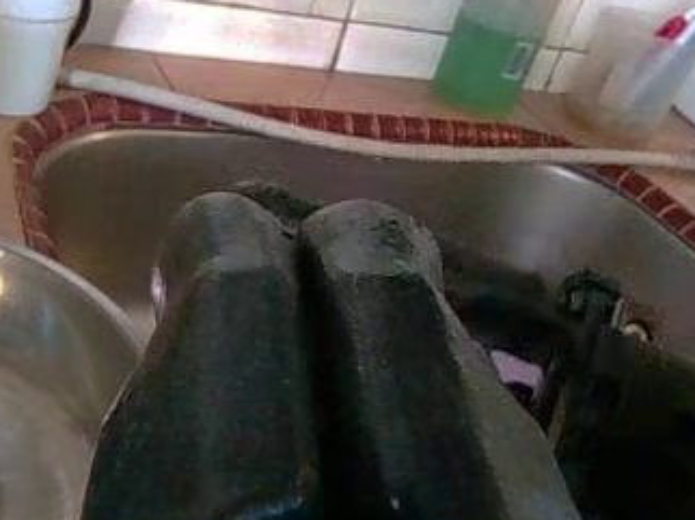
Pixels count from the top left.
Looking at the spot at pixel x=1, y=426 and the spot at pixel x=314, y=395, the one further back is the spot at pixel x=1, y=426.
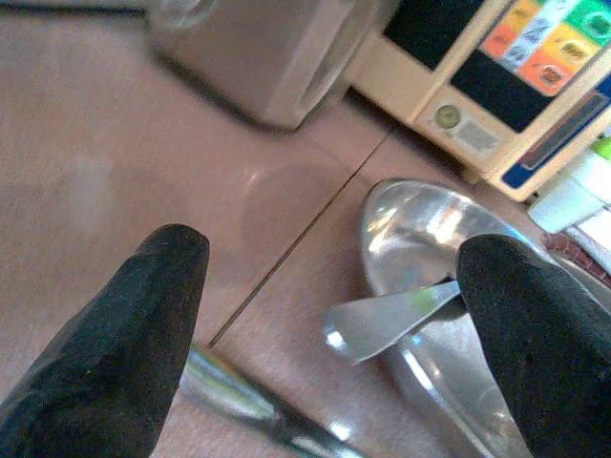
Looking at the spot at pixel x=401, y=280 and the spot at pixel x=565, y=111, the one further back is the spot at pixel x=565, y=111.
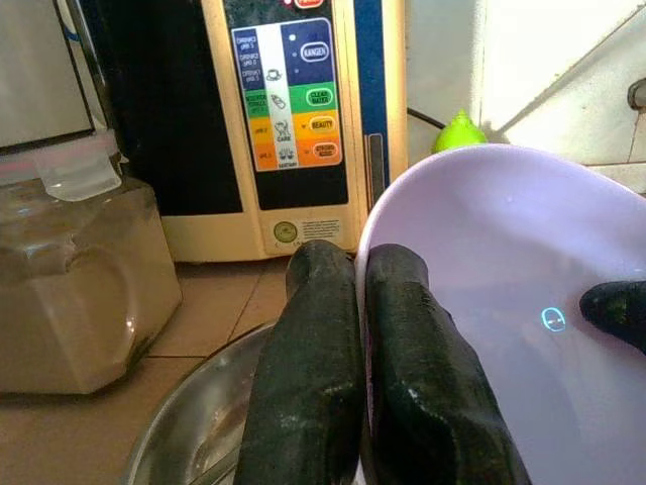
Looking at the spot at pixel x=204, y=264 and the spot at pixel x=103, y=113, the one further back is the spot at pixel x=204, y=264.
